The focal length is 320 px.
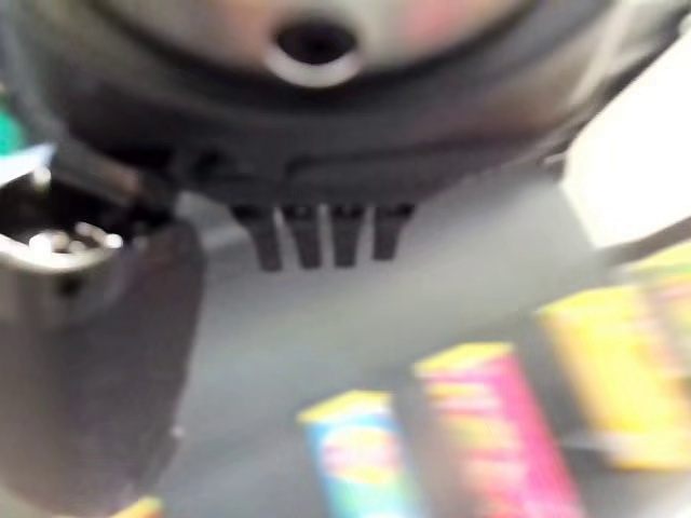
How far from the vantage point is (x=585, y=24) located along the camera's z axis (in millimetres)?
37

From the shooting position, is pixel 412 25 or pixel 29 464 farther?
pixel 29 464

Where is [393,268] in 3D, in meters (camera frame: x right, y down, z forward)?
(0.076, -0.002, 0.510)

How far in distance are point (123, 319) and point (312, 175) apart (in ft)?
0.16

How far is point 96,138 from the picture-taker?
0.172 feet

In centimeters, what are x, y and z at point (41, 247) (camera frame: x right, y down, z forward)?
(-5.1, -0.4, 5.4)

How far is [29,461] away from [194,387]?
0.40 m

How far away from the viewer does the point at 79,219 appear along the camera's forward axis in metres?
0.06

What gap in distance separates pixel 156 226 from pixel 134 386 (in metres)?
0.04

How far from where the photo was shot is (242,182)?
62 mm

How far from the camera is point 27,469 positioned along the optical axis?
8.1 cm

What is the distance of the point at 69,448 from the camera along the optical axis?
7.8cm

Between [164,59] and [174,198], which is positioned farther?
[174,198]

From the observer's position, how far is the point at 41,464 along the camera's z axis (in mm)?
80

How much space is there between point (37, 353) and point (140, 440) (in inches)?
1.82

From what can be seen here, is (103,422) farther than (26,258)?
Yes

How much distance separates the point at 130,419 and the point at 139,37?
84 millimetres

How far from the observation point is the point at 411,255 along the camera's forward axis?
20.41 inches

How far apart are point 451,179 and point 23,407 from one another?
96mm

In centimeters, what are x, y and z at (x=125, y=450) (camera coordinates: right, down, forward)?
(-6.0, 5.0, 8.9)

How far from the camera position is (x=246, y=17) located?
4.1 cm
